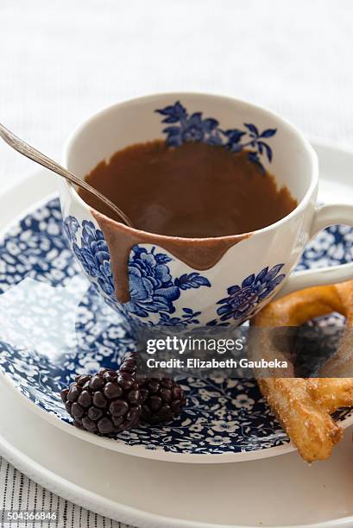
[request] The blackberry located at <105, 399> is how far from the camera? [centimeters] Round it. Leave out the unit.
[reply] 40
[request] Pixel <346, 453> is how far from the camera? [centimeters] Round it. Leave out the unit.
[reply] 42
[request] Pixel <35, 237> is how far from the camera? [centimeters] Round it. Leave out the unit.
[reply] 49
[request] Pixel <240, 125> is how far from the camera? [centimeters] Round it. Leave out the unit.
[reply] 48
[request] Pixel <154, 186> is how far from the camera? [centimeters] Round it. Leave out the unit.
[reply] 50
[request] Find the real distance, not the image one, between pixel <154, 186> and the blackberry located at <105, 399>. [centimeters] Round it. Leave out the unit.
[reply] 13
